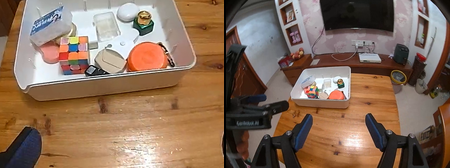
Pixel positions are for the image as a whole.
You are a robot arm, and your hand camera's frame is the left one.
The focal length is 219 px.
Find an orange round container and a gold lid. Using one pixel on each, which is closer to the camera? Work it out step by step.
Orange round container: at (147, 58), depth ≈ 40.3 cm
Gold lid: at (143, 21), depth ≈ 45.5 cm
Comparison: 40.3 < 45.5
Answer: orange round container
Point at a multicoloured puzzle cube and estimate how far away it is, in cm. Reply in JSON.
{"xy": [74, 55], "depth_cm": 38.4}
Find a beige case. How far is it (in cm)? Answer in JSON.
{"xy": [109, 60], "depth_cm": 41.7}
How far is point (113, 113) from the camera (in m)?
0.390
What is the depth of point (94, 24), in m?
0.480
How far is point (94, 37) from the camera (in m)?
0.440
